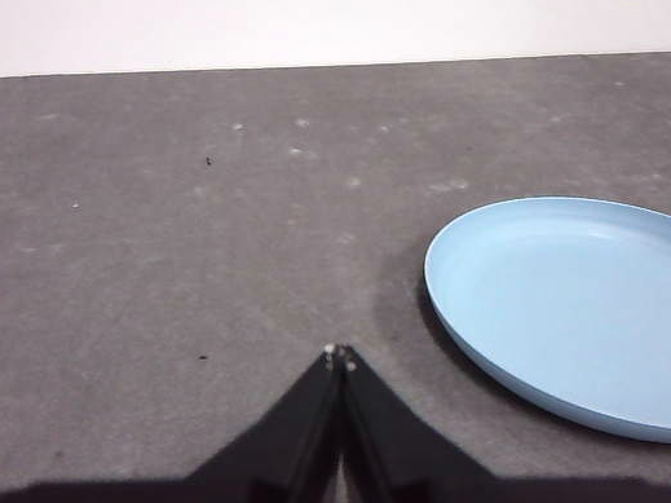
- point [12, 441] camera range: 256 millimetres
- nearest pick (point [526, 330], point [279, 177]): point [526, 330]
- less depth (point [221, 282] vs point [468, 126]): point [221, 282]
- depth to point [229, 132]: 561 millimetres
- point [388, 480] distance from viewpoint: 78 millimetres
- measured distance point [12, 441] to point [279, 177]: 282 millimetres
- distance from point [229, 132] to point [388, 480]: 516 millimetres
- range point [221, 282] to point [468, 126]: 341 millimetres
